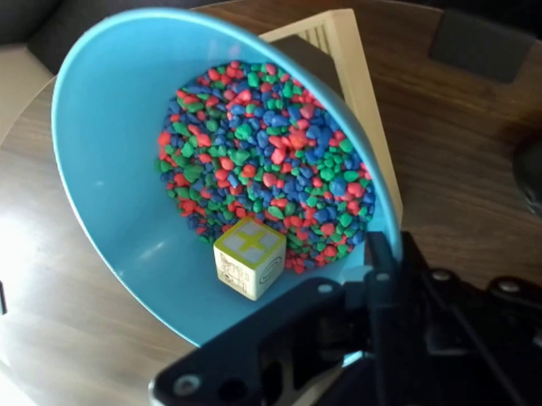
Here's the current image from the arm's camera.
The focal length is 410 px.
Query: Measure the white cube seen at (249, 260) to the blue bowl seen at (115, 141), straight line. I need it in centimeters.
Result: 9.1 cm.
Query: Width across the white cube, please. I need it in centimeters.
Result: 4.1 cm.
